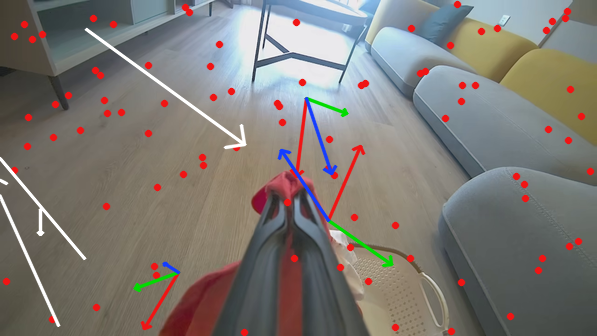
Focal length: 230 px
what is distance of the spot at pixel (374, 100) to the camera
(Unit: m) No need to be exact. 1.6 m.
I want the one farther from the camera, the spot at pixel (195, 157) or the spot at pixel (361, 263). The spot at pixel (195, 157).
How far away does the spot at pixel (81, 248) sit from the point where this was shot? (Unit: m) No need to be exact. 0.5 m.
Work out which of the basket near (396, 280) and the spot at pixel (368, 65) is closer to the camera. The basket near (396, 280).
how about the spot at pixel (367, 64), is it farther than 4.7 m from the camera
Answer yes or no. No.
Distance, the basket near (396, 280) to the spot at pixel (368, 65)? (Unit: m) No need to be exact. 2.2 m.
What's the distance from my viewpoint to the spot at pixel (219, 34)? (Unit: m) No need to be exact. 1.8 m.
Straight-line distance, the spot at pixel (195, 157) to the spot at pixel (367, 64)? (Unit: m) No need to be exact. 2.0 m.
